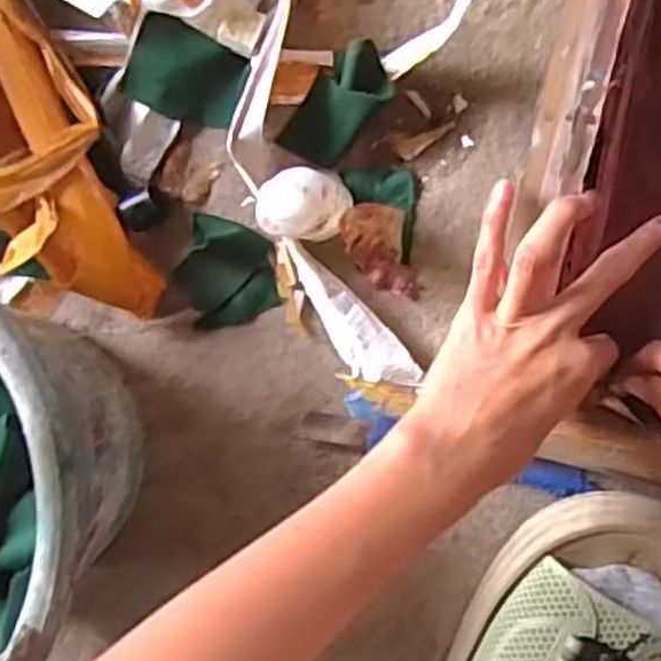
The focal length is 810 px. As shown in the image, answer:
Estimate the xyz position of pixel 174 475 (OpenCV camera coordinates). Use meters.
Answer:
(-0.094, 0.088, 0.516)

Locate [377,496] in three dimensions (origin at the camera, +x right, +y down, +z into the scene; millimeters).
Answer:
(20, 66, 328)

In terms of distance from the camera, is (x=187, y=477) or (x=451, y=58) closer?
(x=451, y=58)

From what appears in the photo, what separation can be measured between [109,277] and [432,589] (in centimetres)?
26.7

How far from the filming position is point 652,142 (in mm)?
381

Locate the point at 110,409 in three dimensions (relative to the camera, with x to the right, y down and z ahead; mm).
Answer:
(-123, 43, 473)

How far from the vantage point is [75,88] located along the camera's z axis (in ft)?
1.59

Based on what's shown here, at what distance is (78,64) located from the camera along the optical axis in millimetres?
512

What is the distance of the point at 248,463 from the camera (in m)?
0.50

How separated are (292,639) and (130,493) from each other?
0.735 ft

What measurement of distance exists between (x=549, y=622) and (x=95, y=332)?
0.32m

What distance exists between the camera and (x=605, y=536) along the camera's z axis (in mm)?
426

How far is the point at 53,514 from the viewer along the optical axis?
360mm

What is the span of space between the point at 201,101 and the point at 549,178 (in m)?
0.24

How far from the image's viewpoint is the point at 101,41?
521 mm

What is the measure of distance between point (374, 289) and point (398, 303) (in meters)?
0.02

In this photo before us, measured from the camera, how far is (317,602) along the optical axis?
31.0cm

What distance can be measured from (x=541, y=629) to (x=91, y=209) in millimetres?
340

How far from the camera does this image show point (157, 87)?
0.49 meters
